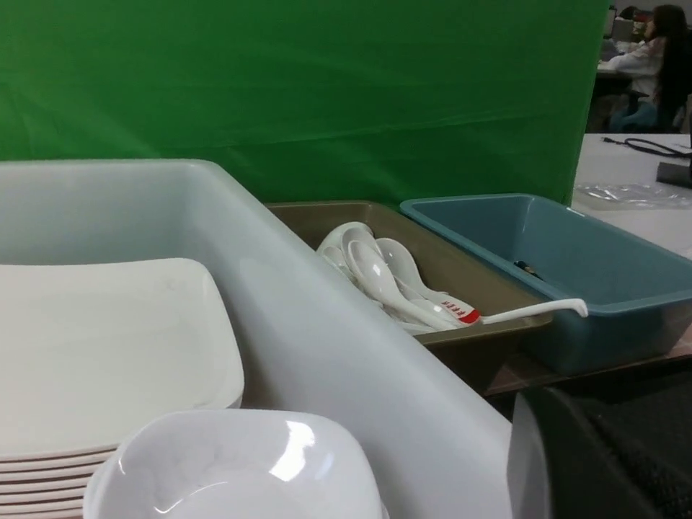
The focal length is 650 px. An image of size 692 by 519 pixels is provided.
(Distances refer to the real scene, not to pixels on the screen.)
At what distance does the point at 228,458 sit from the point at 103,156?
1.267 feet

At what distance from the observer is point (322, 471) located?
1.067 ft

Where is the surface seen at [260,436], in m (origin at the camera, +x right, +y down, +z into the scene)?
(-0.045, 0.093, 0.339)

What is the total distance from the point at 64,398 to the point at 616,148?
1.591 metres

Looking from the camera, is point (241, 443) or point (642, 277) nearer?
point (241, 443)

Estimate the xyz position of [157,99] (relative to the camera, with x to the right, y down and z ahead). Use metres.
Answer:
(-0.180, -0.153, 0.617)

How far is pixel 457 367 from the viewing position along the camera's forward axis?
0.522m

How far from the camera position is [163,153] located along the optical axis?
642 mm

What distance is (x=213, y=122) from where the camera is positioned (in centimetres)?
65.2

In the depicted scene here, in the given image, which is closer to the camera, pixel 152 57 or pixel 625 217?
pixel 152 57

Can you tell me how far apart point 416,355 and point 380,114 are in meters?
0.448

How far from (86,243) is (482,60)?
49.3cm

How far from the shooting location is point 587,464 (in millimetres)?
89

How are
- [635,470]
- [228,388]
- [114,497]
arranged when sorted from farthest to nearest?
[228,388] > [114,497] > [635,470]

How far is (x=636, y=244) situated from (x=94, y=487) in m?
0.663

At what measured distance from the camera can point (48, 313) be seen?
0.512m

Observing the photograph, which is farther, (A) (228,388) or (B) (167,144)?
(B) (167,144)

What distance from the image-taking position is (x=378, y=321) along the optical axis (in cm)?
37.7

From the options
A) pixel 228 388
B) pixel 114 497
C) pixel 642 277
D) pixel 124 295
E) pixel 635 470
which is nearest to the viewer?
pixel 635 470

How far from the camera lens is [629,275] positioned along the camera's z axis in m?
0.768

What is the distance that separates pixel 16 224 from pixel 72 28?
0.580ft

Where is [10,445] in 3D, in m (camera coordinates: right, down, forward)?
(-0.204, 0.113, 0.389)

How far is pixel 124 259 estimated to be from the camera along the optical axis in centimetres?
61.2
